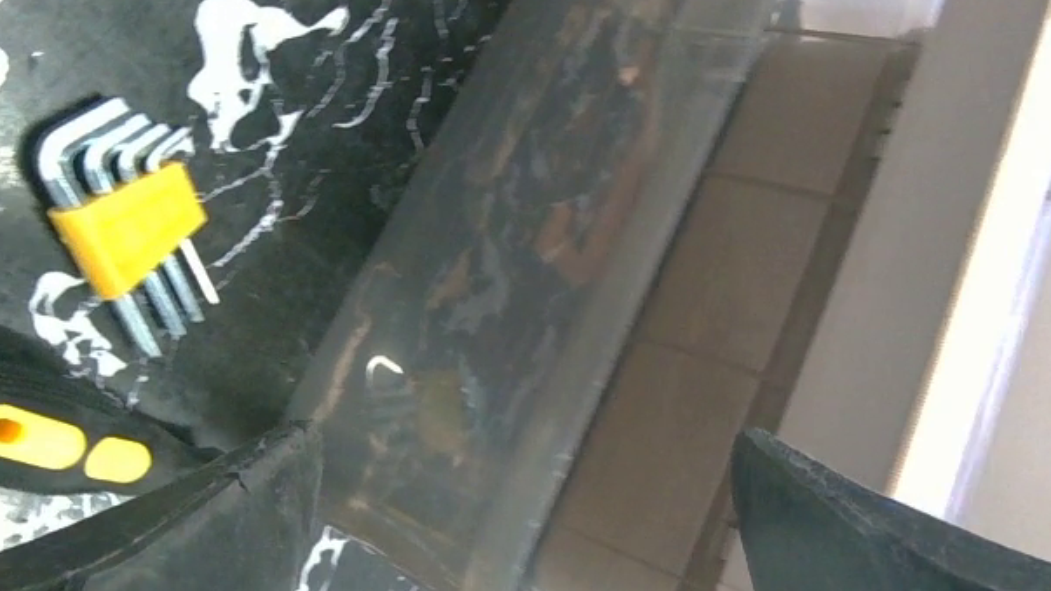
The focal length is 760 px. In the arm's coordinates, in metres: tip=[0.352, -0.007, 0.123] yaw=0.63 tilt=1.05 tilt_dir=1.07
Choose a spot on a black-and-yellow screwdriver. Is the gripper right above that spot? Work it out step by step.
Black-and-yellow screwdriver: pixel (11, 422)
Where the gripper would land: (189, 314)
Error right in the picture ≈ -0.054 m
Error up in the picture ≈ 0.002 m
Picture right, in the arm's axes = (cos(yaw), sin(yaw)) = (cos(0.63), sin(0.63)) = (0.808, 0.589)
Picture up, in the arm's axes = (-sin(yaw), cos(yaw)) = (-0.589, 0.808)
Move = error right * picture right + error up * picture up = -0.054 * (0.808, 0.589) + 0.002 * (-0.589, 0.808) = (-0.045, -0.030) m
Target = tip + move = (0.352, -0.007) + (-0.045, -0.030) = (0.307, -0.037) m
Length of the move = sqrt((-0.045)^2 + (-0.030)^2) = 0.054 m
Lined up (within 0.02 m)? 0.054 >= 0.02, so no
